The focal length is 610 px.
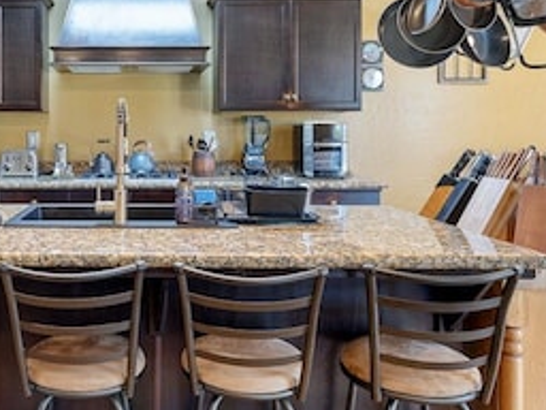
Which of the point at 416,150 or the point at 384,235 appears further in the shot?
the point at 416,150

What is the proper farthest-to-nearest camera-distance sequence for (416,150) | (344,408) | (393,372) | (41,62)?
(416,150) → (41,62) → (344,408) → (393,372)

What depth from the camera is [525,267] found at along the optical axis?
2147 mm

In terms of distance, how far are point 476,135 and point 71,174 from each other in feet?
10.2

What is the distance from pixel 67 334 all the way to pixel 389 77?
3913mm

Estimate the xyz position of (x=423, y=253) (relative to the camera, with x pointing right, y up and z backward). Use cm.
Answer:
(42, -13, -205)

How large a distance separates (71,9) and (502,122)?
340 centimetres

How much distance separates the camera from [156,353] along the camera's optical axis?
7.19 ft

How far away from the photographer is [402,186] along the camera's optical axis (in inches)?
203

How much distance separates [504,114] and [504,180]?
2.79 metres

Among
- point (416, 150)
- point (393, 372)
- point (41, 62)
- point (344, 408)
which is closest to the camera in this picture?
point (393, 372)

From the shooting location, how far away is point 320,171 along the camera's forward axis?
4.67 m

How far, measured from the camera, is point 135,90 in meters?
4.64

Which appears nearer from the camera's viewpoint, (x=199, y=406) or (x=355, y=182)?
(x=199, y=406)

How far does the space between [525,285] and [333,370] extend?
690mm

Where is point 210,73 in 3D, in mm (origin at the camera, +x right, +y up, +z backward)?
(-496, 1022, -4730)

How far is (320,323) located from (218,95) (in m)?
2.56

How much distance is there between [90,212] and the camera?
9.01ft

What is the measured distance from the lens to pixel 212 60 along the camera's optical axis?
4607 mm

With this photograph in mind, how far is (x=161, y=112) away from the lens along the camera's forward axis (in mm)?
4703

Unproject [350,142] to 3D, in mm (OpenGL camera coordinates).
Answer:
(559, 507, -5047)

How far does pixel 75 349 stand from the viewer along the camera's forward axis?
1879 millimetres

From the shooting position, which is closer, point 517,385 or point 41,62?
point 517,385
